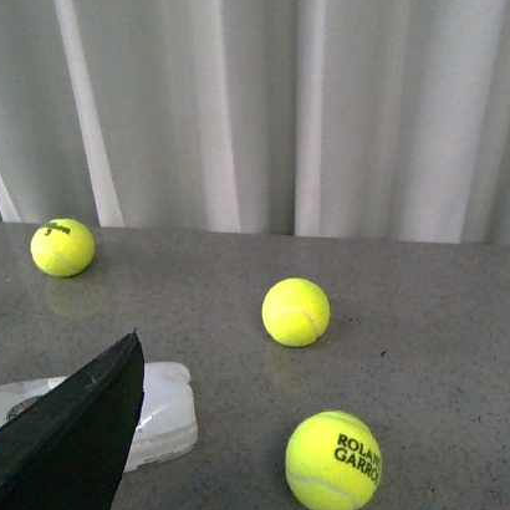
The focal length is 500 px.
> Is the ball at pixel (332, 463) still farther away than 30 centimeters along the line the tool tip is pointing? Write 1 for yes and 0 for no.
0
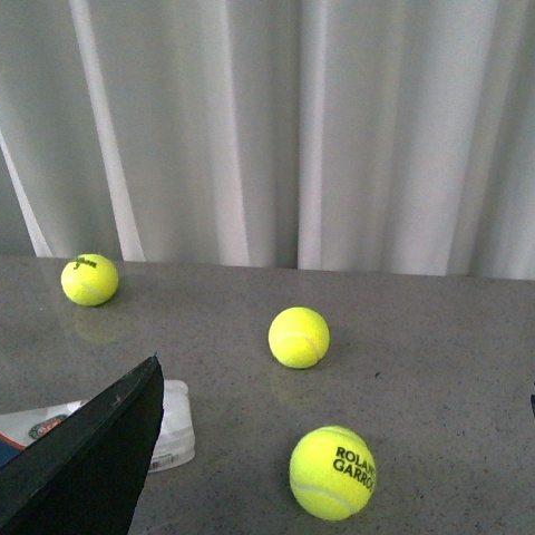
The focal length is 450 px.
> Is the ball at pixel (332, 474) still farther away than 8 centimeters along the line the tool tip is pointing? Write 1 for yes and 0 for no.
1
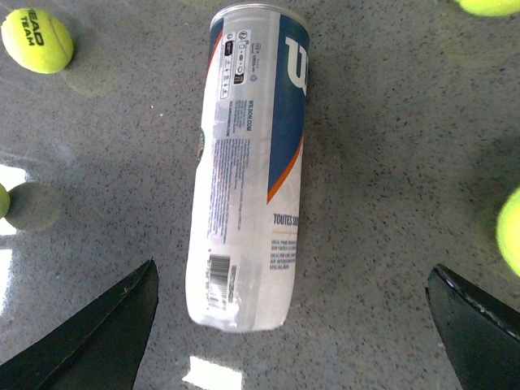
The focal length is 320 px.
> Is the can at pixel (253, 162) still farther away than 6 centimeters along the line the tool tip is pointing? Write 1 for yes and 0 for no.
1
